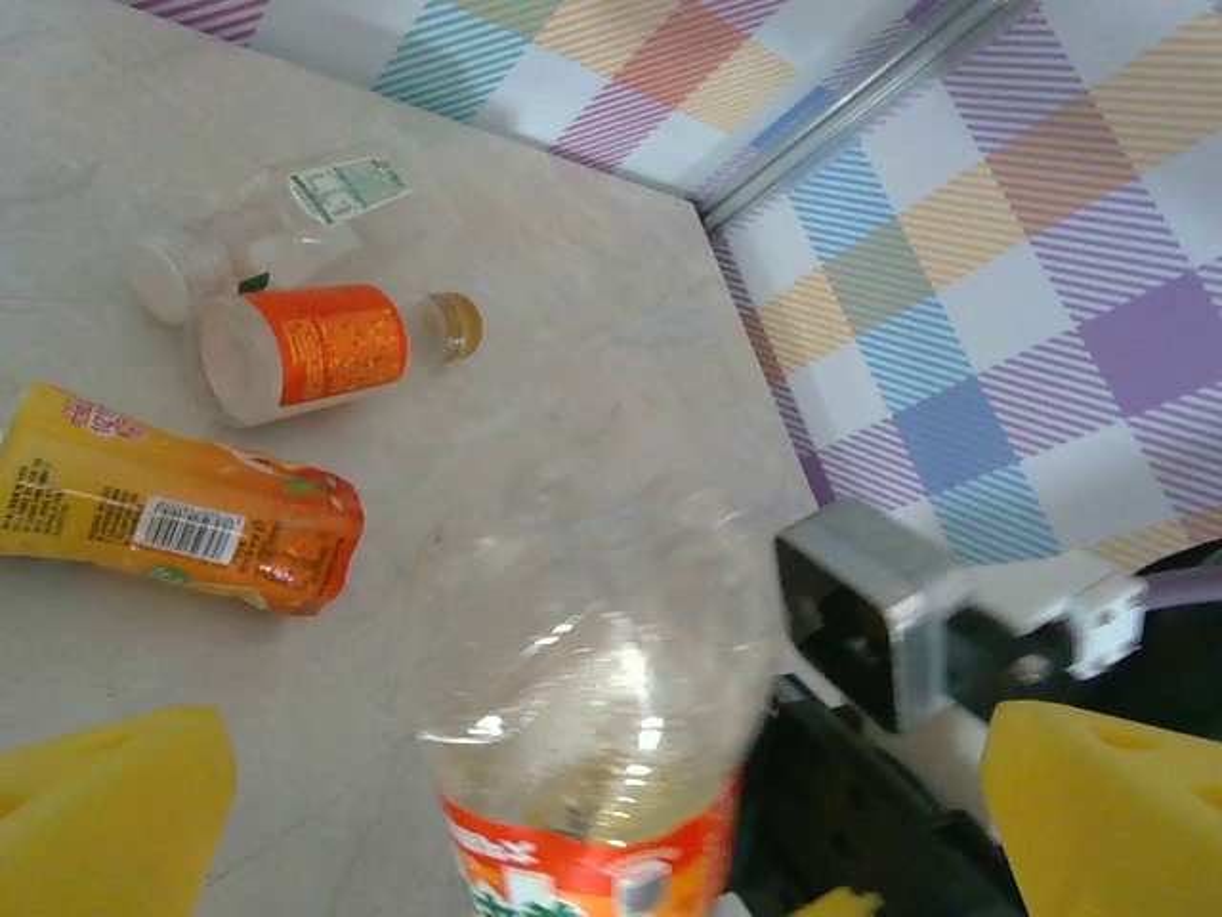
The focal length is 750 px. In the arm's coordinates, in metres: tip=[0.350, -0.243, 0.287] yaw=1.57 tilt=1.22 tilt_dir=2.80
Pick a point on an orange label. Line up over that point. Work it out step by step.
Orange label: pixel (340, 335)
Spot straight below the gripper: (76, 907)
Offset right in the picture ~ 0.012 m
Offset up in the picture ~ 0.225 m
Picture right, in the arm's axes = (cos(yaw), sin(yaw)) = (cos(1.57), sin(1.57)) = (0.001, 1.000)
Picture up, in the arm's axes = (-sin(yaw), cos(yaw)) = (-1.000, 0.001)
Move = offset right * picture right + offset up * picture up = 0.012 * (0.001, 1.000) + 0.225 * (-1.000, 0.001) = (-0.225, 0.012) m
Goal = tip + move = (0.350, -0.243) + (-0.225, 0.012) = (0.125, -0.231) m
Length of the move = sqrt((-0.225)**2 + 0.012**2) = 0.225 m
Lined up to begin with (within 0.02 m)? 0.225 >= 0.02, so no
